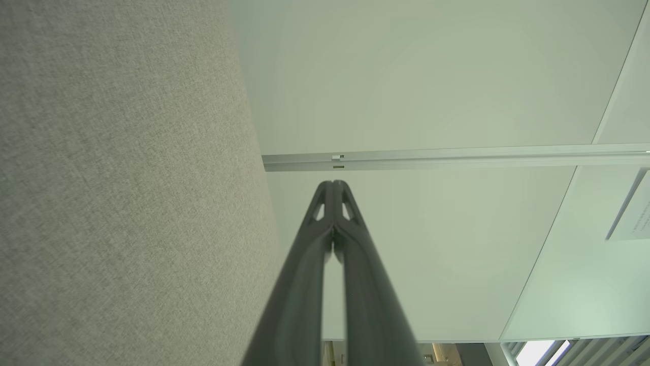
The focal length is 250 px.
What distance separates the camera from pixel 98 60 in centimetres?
14.3

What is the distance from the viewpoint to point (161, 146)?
192 millimetres

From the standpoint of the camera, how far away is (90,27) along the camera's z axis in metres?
0.138

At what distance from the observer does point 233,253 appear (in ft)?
0.990

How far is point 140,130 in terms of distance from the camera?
0.567ft

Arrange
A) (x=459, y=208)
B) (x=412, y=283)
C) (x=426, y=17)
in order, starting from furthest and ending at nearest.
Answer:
(x=412, y=283)
(x=459, y=208)
(x=426, y=17)

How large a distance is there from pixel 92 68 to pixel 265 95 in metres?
0.560

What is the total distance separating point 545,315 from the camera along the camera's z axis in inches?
43.63

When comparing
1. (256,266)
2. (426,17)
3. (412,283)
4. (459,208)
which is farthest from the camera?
(412,283)

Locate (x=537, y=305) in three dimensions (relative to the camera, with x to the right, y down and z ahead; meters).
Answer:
(0.951, 0.600, 1.075)

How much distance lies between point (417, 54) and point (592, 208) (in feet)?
2.786

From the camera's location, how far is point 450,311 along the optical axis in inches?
43.35

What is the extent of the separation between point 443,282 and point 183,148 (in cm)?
111.2

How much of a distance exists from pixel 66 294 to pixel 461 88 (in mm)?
779

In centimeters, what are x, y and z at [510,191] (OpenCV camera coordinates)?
(60.4, 6.1, 80.3)

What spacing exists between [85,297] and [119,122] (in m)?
0.107

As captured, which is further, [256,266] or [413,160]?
[413,160]

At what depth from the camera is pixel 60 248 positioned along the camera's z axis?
12.1 centimetres

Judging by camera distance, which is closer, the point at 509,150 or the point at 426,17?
the point at 426,17

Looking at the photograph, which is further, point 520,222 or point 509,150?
point 520,222

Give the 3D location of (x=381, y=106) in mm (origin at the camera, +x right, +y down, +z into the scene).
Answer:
(149, -183, 676)

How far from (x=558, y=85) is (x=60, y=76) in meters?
0.933

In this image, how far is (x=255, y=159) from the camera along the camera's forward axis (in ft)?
1.288
